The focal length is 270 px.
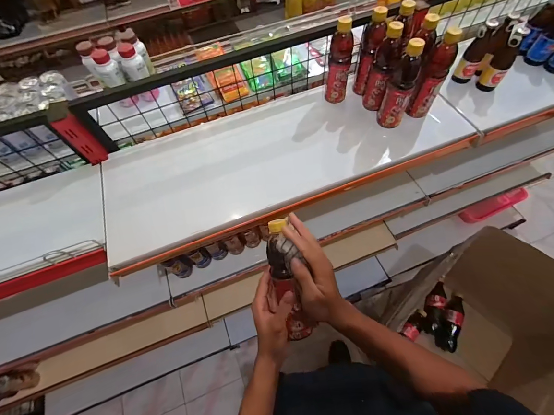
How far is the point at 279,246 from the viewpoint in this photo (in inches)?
15.49

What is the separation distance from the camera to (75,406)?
125.7 centimetres

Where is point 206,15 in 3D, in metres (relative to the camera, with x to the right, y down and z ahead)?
(-0.526, -1.431, 1.983)

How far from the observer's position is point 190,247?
0.621m

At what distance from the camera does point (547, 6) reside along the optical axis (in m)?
0.675

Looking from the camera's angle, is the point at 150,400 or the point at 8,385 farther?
the point at 150,400

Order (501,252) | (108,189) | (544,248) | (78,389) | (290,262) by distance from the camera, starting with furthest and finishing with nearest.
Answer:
(544,248), (78,389), (501,252), (108,189), (290,262)

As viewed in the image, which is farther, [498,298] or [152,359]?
[152,359]

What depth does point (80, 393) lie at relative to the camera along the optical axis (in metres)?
1.264

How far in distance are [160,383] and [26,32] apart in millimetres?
2044

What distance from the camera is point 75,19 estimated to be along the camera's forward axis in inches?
60.57

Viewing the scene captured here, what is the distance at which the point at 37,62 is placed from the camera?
1.885 metres

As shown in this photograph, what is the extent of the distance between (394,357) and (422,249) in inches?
51.88

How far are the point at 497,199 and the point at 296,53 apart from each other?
4.408 ft

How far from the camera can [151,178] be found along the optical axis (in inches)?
26.94

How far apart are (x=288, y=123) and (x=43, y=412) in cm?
167.4

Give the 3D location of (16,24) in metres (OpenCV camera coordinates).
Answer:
(-1.378, -0.969, 1.413)

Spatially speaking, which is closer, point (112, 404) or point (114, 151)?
point (114, 151)

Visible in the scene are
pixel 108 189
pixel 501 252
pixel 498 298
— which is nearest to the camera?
pixel 108 189

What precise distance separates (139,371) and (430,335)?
1336 millimetres

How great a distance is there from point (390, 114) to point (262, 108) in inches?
12.41

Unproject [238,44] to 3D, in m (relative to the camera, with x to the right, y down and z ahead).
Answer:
(-0.121, -0.516, 0.846)

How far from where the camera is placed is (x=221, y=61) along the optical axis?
0.647 metres
